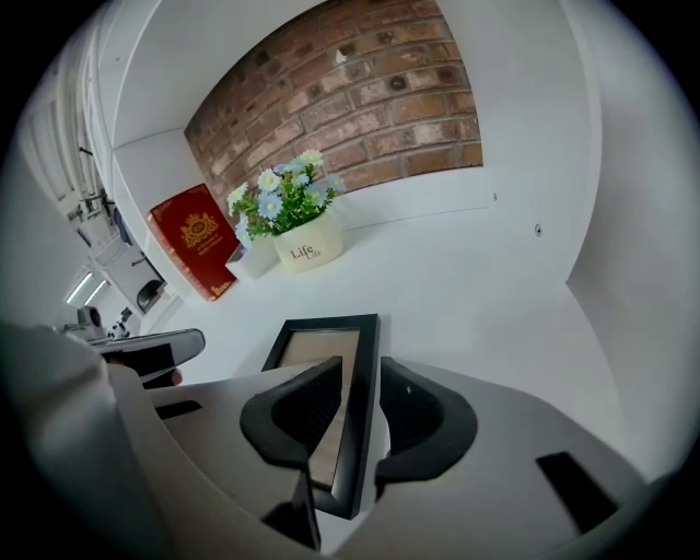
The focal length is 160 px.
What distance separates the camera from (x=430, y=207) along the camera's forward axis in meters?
0.291

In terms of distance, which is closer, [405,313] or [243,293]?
[405,313]

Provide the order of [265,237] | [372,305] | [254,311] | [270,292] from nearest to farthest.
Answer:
[372,305] → [254,311] → [270,292] → [265,237]

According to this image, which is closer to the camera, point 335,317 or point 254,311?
point 335,317

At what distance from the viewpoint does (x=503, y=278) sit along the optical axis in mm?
138

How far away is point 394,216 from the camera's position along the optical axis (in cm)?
32.6

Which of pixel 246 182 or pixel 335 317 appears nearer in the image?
pixel 335 317

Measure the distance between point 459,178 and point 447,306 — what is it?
10.08 inches

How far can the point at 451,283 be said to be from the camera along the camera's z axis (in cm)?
15.9

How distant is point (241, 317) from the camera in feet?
0.812

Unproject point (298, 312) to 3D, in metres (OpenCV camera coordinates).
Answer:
(-0.079, 0.041, 0.209)

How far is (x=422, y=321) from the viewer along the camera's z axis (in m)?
0.141

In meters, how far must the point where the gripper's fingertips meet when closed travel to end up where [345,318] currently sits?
0.056

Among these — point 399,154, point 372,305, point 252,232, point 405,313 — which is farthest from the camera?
point 399,154

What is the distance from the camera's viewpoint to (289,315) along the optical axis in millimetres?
210

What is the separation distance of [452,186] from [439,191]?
2.7cm

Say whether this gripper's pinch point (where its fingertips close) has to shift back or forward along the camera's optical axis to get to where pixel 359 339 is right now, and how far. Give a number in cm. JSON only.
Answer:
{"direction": "forward", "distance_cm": 3.2}

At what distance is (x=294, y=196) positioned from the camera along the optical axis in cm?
21.3

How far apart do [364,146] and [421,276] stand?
12.96 inches

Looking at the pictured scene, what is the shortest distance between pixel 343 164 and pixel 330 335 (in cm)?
38.7

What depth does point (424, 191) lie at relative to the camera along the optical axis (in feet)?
0.919

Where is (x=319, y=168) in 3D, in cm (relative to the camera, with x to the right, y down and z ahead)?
(-9.7, -28.4, 36.6)

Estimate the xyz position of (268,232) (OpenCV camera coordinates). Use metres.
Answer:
(-0.147, -0.080, 0.245)

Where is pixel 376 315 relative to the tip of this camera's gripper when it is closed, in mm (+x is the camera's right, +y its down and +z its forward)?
(24, -21, 44)

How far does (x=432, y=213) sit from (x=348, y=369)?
0.307 meters

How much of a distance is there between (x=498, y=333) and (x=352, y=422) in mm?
127

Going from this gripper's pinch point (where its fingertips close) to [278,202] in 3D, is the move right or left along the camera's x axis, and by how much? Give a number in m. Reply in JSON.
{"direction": "left", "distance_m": 0.102}
